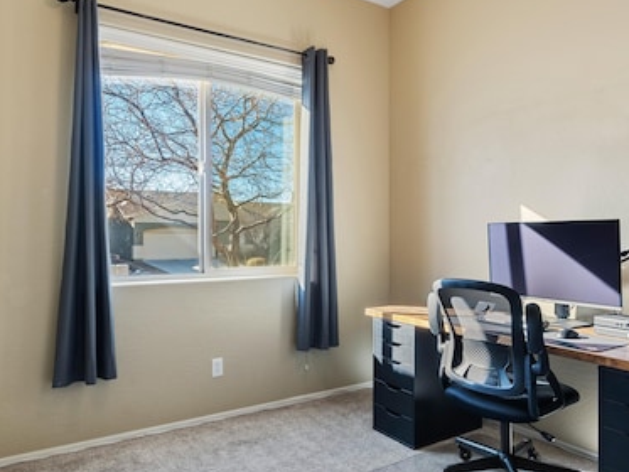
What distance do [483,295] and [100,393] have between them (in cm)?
210

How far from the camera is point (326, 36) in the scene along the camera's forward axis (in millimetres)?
3596

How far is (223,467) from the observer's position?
8.30ft

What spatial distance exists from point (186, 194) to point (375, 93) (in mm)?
1653

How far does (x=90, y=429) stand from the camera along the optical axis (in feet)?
9.12

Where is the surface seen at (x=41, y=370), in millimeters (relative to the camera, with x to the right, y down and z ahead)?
(-1412, 692, 2645)

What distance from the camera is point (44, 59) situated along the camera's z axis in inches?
104

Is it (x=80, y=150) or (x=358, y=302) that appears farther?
(x=358, y=302)

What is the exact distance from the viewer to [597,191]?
2569 millimetres

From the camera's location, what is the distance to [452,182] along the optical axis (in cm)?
338

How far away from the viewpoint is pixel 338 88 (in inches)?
144

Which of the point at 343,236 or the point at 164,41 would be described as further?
the point at 343,236

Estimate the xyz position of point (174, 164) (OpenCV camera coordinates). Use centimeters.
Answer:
(-85, -44, 310)

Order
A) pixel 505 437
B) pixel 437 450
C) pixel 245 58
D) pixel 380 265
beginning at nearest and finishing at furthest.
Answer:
pixel 505 437
pixel 437 450
pixel 245 58
pixel 380 265

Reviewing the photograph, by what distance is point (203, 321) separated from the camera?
312 cm

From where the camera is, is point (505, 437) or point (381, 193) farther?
point (381, 193)

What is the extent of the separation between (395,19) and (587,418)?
2987mm

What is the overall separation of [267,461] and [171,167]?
5.76 feet

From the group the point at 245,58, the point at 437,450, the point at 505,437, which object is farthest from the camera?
the point at 245,58

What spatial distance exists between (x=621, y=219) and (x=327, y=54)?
84.9 inches

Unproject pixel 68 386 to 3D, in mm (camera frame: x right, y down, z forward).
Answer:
(-1303, 798, 2706)

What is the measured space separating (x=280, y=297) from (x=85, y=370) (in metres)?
1.26

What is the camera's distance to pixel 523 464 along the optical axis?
2253 mm
